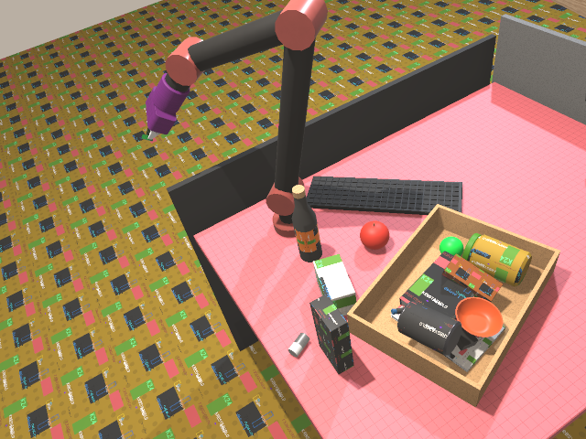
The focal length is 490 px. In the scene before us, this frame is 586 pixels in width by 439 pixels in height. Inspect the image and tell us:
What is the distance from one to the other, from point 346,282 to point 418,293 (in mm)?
165

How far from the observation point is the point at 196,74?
1.125 m

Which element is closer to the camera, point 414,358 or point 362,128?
point 414,358

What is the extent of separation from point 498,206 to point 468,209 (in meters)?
0.079

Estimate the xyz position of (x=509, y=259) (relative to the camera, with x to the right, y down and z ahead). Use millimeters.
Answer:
(480, 88, 1094)

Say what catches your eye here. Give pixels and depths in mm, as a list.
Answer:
- bottle [306, 227]: 1195 mm
- ball [451, 246]: 1182 mm
- box [335, 283]: 1132 mm
- bowl [479, 316]: 1056 mm

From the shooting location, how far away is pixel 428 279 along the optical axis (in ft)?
3.729

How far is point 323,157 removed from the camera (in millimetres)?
1572

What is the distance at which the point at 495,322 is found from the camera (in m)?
1.035

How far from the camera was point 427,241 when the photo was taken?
1.271 m

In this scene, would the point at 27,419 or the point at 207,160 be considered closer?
the point at 27,419

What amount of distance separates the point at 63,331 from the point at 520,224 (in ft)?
6.133

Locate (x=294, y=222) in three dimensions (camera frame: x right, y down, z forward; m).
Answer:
(0.003, 0.008, 1.201)

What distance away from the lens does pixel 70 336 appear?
83.51 inches

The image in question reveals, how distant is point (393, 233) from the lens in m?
1.313

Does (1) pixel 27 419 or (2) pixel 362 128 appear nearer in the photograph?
(2) pixel 362 128

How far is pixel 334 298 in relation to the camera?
1.103 meters

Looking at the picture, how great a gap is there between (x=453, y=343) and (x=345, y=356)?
0.218m
